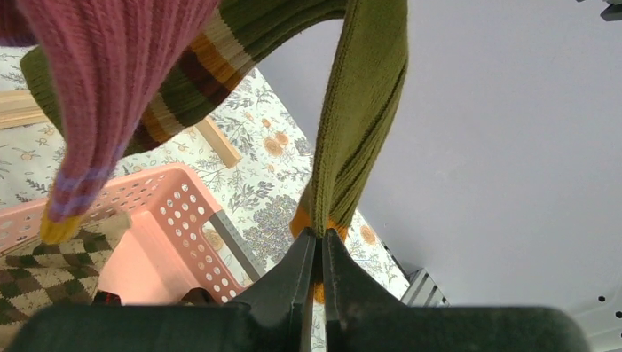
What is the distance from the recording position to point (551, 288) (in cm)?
65.6

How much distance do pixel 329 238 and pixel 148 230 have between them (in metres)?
0.35

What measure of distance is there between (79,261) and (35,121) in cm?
16.5

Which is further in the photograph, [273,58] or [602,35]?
[273,58]

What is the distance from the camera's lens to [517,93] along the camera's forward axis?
616mm

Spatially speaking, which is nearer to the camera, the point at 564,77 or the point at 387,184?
the point at 564,77

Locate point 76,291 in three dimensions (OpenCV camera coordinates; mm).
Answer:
(-188, 93, 309)

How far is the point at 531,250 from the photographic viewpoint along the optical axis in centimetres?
66.0

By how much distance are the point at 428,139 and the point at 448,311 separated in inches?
27.89

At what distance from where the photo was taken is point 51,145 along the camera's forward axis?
1.338 ft

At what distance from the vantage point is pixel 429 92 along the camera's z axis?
0.68 meters

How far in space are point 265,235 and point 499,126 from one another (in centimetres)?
43.4

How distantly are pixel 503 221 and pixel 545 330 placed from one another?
724 millimetres

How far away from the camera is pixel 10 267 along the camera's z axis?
29.4 centimetres

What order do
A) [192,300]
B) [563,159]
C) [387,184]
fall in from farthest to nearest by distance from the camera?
[387,184] > [563,159] > [192,300]

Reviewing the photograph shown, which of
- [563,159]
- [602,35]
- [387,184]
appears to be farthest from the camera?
[387,184]

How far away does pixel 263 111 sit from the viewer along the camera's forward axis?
0.71 meters

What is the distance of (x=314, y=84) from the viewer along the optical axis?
0.79 metres

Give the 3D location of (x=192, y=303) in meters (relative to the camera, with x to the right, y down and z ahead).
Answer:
(-0.117, 0.127, 0.377)

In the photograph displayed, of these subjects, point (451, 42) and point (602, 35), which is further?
point (451, 42)

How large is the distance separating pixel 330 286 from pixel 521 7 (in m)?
0.66

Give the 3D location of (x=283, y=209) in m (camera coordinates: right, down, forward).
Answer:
(-0.042, 0.052, 0.592)

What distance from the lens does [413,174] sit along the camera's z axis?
73.4cm
